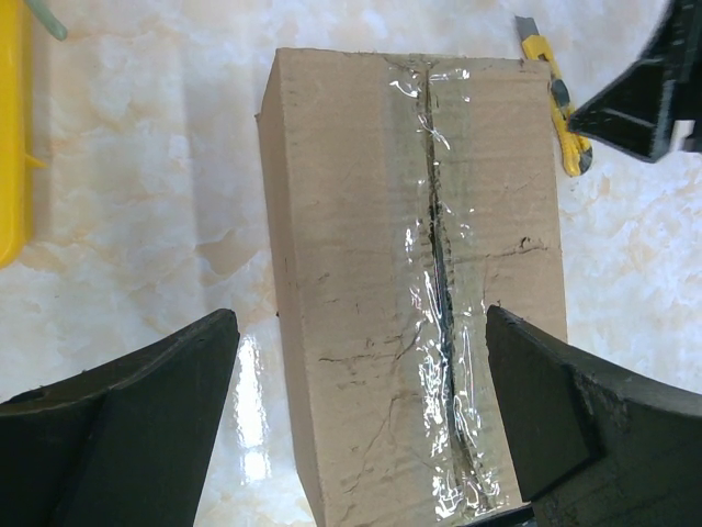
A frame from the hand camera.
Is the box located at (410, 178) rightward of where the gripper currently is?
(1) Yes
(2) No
(1)
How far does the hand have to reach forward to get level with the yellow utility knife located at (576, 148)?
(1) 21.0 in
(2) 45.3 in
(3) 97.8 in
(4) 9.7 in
(4)
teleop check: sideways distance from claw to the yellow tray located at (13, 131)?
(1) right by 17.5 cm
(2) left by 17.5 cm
(2)
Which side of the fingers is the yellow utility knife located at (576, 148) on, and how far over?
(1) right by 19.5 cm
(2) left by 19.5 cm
(1)
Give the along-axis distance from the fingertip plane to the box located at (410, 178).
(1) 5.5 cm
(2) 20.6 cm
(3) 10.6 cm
(3)
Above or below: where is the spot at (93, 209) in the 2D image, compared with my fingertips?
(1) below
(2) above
(2)
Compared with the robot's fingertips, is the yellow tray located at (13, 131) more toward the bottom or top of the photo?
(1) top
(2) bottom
(1)
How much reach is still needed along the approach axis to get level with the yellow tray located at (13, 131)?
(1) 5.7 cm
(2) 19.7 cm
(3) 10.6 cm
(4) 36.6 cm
(3)
